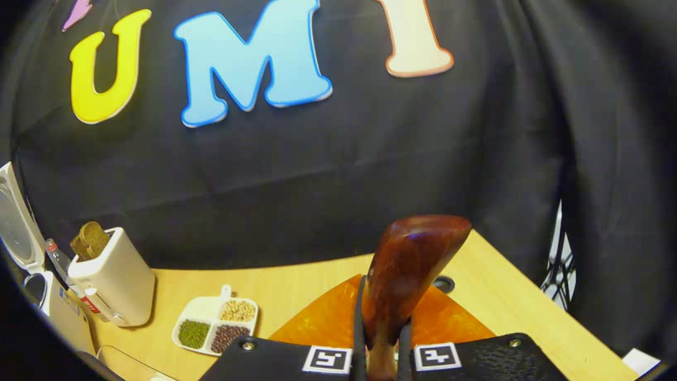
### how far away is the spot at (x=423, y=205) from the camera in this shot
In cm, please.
59.4 cm

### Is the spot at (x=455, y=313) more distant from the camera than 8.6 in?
no

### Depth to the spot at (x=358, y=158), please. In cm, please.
55.9 cm

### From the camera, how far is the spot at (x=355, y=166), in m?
0.564 m

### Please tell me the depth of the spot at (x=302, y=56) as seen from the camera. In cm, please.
48.9 cm

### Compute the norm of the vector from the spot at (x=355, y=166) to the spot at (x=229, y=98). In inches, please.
12.7 in

